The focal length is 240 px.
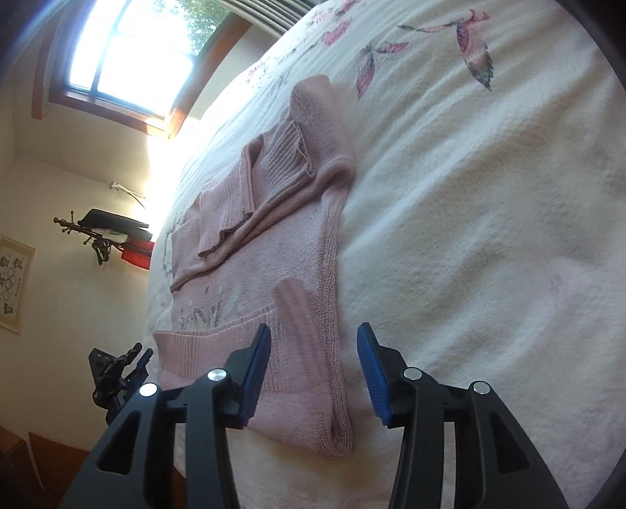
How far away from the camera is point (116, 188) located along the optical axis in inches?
73.40

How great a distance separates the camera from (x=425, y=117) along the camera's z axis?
155mm

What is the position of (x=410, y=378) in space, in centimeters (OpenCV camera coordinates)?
(3.4, 3.9, 7.4)

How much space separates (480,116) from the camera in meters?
0.119

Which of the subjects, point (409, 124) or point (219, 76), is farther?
point (219, 76)

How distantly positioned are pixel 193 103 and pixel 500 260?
2.266m

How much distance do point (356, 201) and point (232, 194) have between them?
26.7cm

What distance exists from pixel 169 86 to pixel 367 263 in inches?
92.14

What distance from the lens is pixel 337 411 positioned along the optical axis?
0.515 feet

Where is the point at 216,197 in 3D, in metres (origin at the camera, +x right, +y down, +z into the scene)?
(-0.187, -0.131, 0.424)

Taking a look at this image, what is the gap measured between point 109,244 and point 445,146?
242.4 cm

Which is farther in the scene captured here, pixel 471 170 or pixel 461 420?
pixel 471 170

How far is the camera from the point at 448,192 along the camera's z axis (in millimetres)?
136

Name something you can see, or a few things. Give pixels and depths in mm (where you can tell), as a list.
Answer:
- pink knit sweater (274, 251): 280 mm
- window (129, 59)
- floral bedspread (470, 196): 125 mm

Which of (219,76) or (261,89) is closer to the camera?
(261,89)

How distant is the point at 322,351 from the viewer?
0.177 meters

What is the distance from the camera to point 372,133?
0.196 meters

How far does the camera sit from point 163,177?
2074 millimetres
